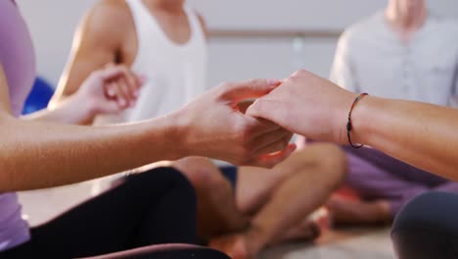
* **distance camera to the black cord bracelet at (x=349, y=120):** 112.1 cm.
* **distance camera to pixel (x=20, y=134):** 107.5 cm.
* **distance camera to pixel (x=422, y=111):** 109.1 cm.
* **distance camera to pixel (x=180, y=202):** 139.0 cm.
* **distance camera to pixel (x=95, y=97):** 147.1 cm.
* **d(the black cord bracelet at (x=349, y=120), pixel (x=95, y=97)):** 49.2 cm.
